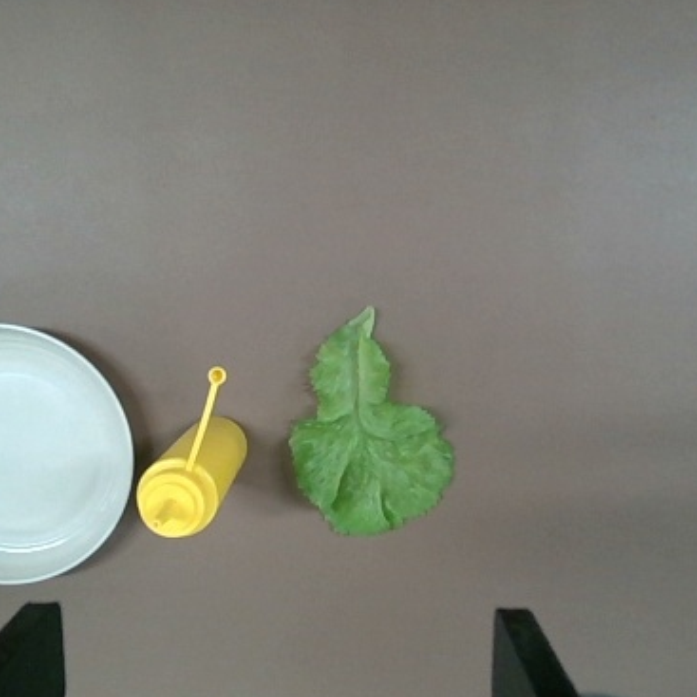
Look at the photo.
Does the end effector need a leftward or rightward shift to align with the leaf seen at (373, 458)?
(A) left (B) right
B
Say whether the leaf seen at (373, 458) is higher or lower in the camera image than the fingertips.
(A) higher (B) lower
A
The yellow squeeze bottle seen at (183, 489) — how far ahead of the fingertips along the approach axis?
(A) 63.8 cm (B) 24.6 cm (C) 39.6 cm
B
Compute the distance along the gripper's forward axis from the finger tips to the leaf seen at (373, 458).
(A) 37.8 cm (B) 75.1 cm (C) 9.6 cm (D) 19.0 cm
A
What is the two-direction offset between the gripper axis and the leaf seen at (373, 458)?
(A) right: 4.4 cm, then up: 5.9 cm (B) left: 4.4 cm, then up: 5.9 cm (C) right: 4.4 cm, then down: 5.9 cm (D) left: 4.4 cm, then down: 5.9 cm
C
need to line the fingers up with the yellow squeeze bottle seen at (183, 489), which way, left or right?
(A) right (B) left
B
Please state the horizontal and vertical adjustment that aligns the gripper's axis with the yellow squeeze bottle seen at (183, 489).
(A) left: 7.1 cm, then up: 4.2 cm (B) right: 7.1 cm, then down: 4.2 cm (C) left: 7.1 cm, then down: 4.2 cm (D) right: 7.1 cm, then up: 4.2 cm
C
